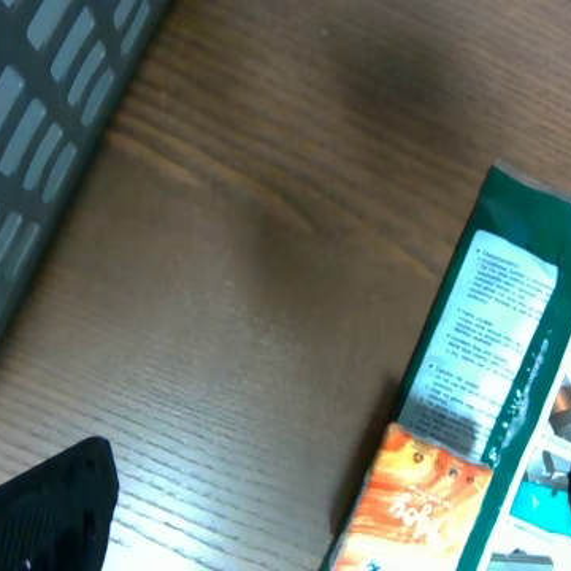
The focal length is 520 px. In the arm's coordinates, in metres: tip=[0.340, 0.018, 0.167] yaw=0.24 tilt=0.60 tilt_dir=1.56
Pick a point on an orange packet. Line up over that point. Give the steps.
Orange packet: pixel (425, 486)
Spot straight below the gripper: (278, 392)
Gap right in the picture ≈ 0.066 m
Gap up in the picture ≈ -0.039 m
Picture right, in the arm's axes = (cos(yaw), sin(yaw)) = (cos(0.24), sin(0.24)) = (0.971, 0.238)
Picture up, in the arm's axes = (-sin(yaw), cos(yaw)) = (-0.238, 0.971)
Move = gap right × picture right + gap up × picture up = 0.066 × (0.971, 0.238) + (-0.039) × (-0.238, 0.971) = (0.073, -0.022) m
Target = tip + move = (0.340, 0.018) + (0.073, -0.022) = (0.413, -0.004) m
Distance to move = √(0.073² + (-0.022)²) = 0.076 m
Already lined up (within 0.02 m)? 0.076 ≥ 0.02, so no
